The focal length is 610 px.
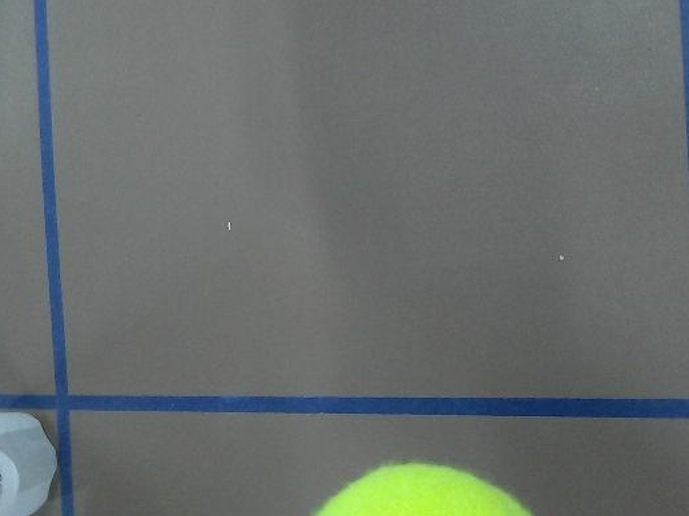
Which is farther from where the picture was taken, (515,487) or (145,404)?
(145,404)

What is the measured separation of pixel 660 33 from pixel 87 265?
1.219 ft

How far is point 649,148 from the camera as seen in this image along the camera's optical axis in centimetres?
30.9

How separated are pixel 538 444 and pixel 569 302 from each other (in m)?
0.08

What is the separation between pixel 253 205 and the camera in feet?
1.24

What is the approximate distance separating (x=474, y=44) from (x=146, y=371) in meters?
0.28

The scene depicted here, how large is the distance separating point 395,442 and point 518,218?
145 mm

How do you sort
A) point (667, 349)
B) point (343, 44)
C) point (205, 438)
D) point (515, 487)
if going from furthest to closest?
point (205, 438), point (343, 44), point (515, 487), point (667, 349)

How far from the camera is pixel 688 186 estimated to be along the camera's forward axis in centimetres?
30.4

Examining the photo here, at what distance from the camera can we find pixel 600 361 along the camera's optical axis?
318mm

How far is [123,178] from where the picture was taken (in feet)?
1.34

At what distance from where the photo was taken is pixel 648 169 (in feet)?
1.02

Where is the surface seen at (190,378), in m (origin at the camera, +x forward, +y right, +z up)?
(0.393, -0.097, -0.076)

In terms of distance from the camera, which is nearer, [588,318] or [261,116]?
[588,318]

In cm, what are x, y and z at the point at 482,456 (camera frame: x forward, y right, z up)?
(33.8, 7.6, -11.0)

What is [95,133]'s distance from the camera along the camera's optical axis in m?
0.41

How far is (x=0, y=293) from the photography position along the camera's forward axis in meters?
0.44

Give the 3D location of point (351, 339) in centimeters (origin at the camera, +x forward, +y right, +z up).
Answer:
(36.0, 0.4, -4.8)

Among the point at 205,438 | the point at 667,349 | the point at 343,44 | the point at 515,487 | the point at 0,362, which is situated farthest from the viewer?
the point at 0,362

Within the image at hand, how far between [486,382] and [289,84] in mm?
209

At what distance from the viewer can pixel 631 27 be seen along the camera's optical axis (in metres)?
0.31

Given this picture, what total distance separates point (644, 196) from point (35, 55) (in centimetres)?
40.1

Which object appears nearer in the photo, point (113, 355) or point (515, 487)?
point (515, 487)
